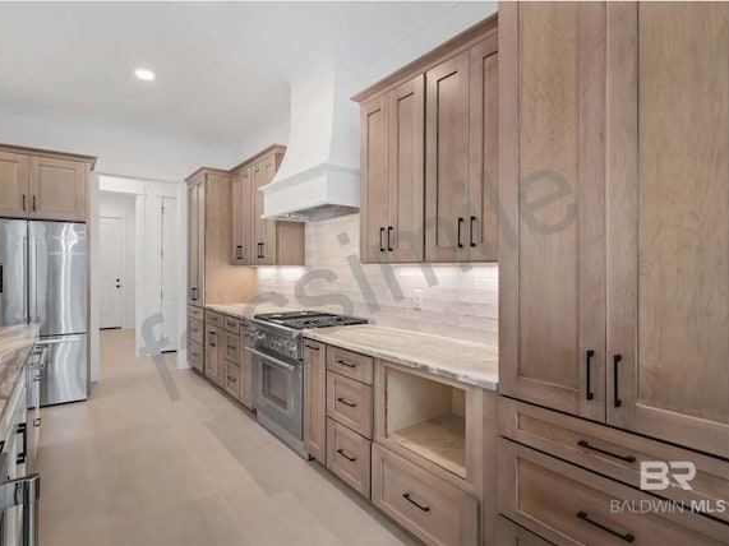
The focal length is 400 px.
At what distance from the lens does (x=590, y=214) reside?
129 centimetres

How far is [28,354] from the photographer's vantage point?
5.97 ft

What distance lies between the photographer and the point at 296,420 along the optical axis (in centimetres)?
284

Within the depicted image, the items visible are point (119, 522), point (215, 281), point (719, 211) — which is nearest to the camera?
point (719, 211)

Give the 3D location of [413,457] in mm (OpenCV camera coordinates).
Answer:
(239, 915, 1962)

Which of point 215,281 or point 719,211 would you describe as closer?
point 719,211

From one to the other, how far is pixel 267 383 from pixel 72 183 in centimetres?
291

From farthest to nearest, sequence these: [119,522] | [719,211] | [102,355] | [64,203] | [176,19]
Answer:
[102,355] → [64,203] → [176,19] → [119,522] → [719,211]

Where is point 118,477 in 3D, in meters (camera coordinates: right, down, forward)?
(-1.62, 1.35, 2.58)

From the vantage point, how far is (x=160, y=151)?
16.4 ft

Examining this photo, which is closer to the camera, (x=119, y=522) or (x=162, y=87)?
(x=119, y=522)

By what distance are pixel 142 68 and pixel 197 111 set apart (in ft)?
3.14

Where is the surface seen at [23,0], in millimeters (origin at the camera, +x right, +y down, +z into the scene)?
(-2166, -1730, 2482)

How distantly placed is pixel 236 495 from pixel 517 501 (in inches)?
66.7

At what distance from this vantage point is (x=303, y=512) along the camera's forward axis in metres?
2.23

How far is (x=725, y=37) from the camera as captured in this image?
1.02 metres

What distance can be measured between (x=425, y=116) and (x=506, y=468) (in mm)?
1830

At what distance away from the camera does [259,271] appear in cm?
503

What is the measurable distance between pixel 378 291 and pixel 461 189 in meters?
1.31

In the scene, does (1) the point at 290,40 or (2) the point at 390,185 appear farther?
(1) the point at 290,40

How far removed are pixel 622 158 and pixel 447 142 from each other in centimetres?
107

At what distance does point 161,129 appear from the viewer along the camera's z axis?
480 centimetres

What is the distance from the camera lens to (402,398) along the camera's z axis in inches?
87.5
